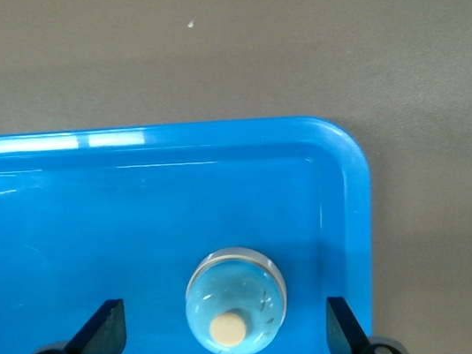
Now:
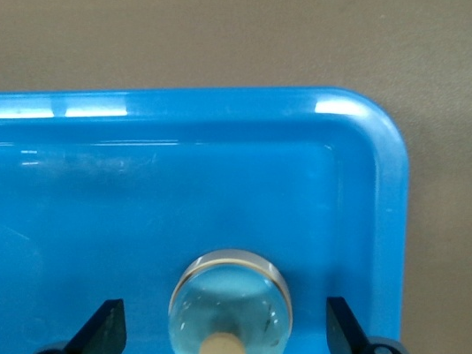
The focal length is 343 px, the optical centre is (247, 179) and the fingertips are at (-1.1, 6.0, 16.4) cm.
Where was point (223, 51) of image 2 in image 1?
[220, 87]
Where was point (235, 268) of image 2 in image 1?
[237, 263]
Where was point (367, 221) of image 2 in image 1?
[340, 220]
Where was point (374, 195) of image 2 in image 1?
[343, 199]
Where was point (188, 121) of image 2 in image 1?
[191, 148]
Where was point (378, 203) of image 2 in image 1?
[347, 206]
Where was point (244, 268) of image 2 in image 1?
[244, 262]
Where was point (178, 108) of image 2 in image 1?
[182, 137]
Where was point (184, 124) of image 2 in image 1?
[188, 150]
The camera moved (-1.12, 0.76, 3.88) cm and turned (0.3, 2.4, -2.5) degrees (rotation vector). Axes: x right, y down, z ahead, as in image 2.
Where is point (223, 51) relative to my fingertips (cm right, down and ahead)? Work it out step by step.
Match in image 1: (220, 87)
Lens distortion: small
Without the rotation = (220, 87) rotated by (-0.3, -2.4, 2.5) degrees = (210, 87)
Disparity in y = 87 - 51 = 36 px
Pixels from centre = 87 - 179 = -92 px
Depth = (focal length * move down - pixels from centre * move ahead) / disparity = (343 * 0.76 - (-92) * 3.88) / 36 = (260.68 - (-356.96)) / 36 = 617.64 / 36 = 17.2 cm
Right of the camera = (x - centre x) * depth / focal length = (223 - 247) * 17.2 / 343 = -1.2 cm
Down from the camera = (y - centre y) * depth / focal length = (51 - 179) * 17.2 / 343 = -6.4 cm
Offset = (right, down, depth) - fingertips = (-1.2, -6.4, 17.2) - (-1.1, 6.0, 16.4) = (-0.1, -12.4, 0.8) cm
If I closed now, would that point be between the fingertips? no
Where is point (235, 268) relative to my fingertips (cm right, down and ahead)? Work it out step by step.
Match in image 1: (237, 263)
Lens distortion: small
Without the rotation = (237, 263) rotated by (-0.3, -2.4, 2.5) degrees = (219, 264)
Disparity in x = 219 - 235 = -16 px
Pixels from centre = 219 - 247 = -28 px
Depth = (focal length * move right - pixels from centre * move ahead) / disparity = (343 * (-1.12) - (-28) * 3.88) / (-16) = (-384.16 - (-108.64)) / (-16) = -275.52 / (-16) = 17.2 cm
Right of the camera = (x - centre x) * depth / focal length = (235 - 247) * 17.2 / 343 = -0.6 cm
Down from the camera = (y - centre y) * depth / focal length = (268 - 179) * 17.2 / 343 = 4.5 cm
Offset = (right, down, depth) - fingertips = (-0.6, 4.5, 17.2) - (-1.1, 6.0, 16.4) = (0.5, -1.5, 0.8) cm
If I closed now, would that point be between the fingertips? maybe
